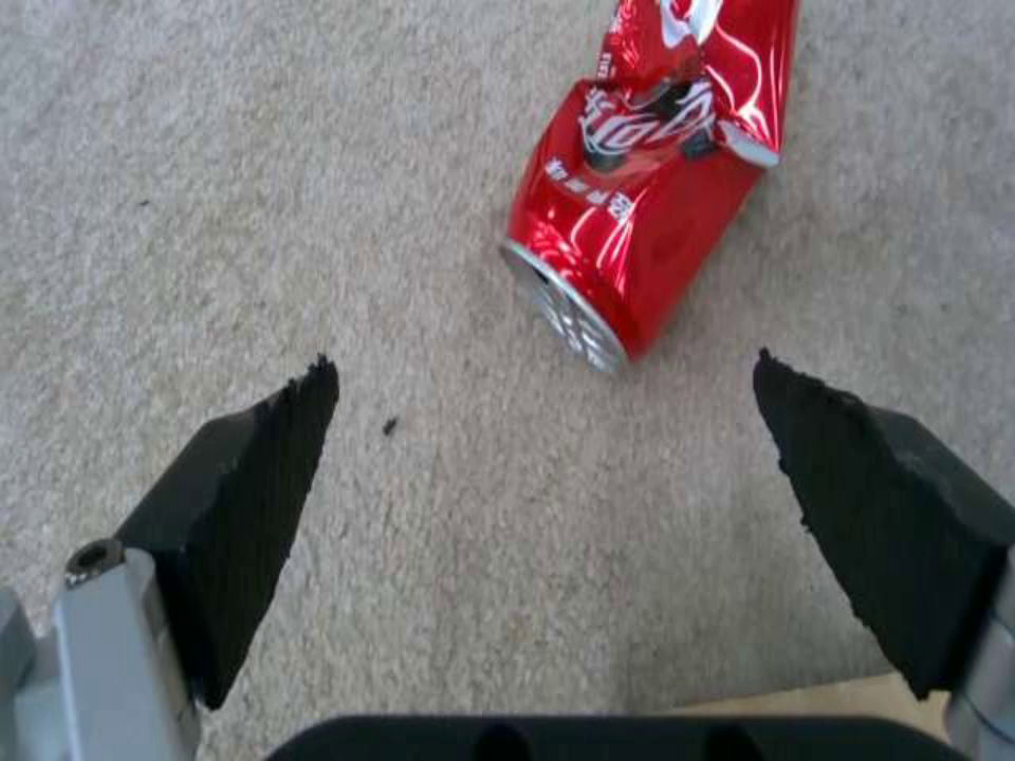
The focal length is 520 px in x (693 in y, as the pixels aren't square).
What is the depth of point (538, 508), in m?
0.168
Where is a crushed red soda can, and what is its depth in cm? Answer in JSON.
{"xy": [646, 223], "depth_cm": 14.2}
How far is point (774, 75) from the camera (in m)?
0.163
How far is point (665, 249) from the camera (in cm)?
14.7
